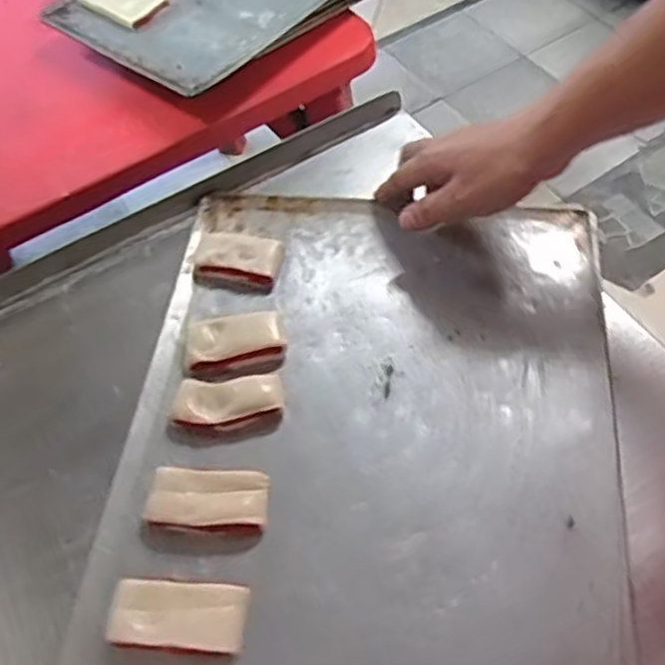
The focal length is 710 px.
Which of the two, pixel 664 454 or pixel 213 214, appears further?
pixel 213 214

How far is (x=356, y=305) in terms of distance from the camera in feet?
1.832

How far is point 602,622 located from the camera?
415mm

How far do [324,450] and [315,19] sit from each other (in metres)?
0.742

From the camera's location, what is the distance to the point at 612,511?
449 millimetres

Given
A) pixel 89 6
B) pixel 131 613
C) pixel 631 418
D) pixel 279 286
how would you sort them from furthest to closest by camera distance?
pixel 89 6
pixel 279 286
pixel 631 418
pixel 131 613

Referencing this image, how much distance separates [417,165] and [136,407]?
10.65 inches

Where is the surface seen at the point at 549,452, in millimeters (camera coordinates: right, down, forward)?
(144, 79, 471)

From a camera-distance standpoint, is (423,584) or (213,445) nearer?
(423,584)

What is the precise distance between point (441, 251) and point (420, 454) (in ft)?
0.580

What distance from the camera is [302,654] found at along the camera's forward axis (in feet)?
1.387

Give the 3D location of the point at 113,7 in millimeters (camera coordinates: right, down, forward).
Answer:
(-318, -473, 1025)

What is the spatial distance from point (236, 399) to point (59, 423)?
0.130 metres

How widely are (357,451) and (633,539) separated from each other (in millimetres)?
181

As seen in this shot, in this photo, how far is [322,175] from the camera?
650 mm

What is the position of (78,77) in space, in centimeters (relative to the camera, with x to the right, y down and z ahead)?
(-36.7, -37.0, 103.1)

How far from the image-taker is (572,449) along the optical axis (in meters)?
0.470

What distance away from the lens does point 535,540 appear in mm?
444

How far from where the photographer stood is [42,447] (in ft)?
1.699

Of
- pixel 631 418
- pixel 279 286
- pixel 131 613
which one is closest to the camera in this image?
pixel 131 613

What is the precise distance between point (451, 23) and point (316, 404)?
6.858 ft

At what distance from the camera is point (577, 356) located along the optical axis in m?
0.499

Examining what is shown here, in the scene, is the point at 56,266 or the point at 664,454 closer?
the point at 664,454
